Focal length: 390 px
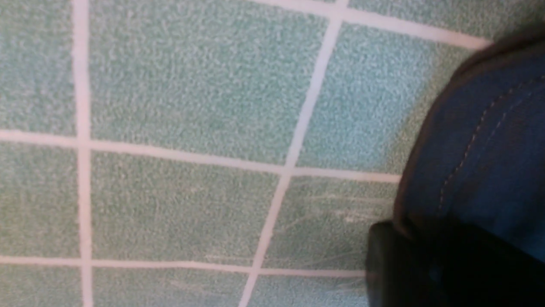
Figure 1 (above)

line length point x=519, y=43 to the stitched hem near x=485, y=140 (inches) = 1
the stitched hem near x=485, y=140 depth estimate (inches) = 4
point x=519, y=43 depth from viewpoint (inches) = 3
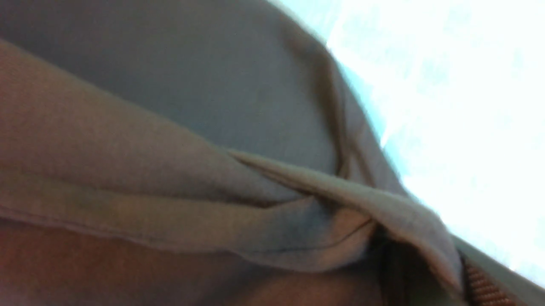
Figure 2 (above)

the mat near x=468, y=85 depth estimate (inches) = 8
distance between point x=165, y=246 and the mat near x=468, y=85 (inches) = 7
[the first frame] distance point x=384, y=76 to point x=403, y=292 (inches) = 2
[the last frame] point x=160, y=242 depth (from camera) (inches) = 6
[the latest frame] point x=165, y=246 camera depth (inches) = 6
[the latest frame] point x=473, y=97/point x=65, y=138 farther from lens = point x=473, y=97
